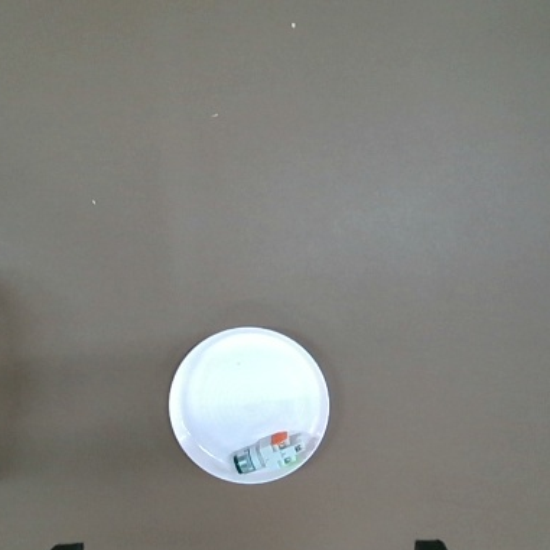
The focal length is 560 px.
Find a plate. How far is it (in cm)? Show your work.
Position in the image: (247, 386)
Opposite edges: (169, 404), (328, 404)
Span in the image = 328 - 169 = 159 px
Physical span ≈ 18.4 cm
Distance = focal length × physical span / span in the image = 560 × 18.4 / 159 = 64.8 cm
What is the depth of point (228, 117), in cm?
61.9
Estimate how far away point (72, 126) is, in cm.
62.0
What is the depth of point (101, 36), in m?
0.608
